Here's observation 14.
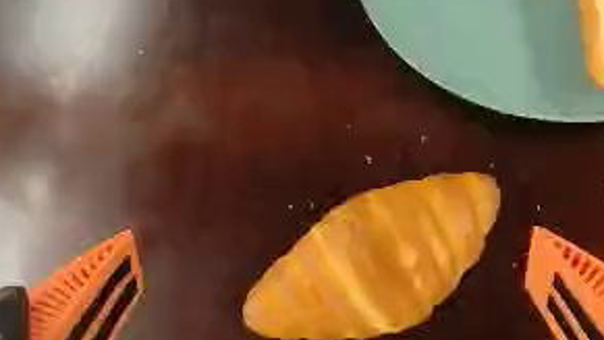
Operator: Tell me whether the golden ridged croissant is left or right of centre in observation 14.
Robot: Right
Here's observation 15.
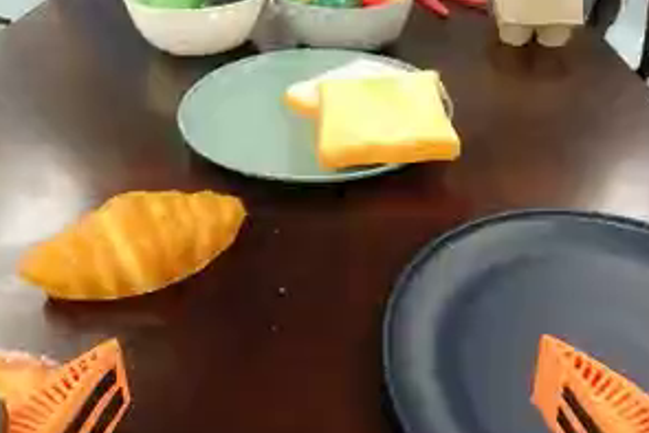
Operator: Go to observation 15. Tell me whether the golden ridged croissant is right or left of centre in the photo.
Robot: Left
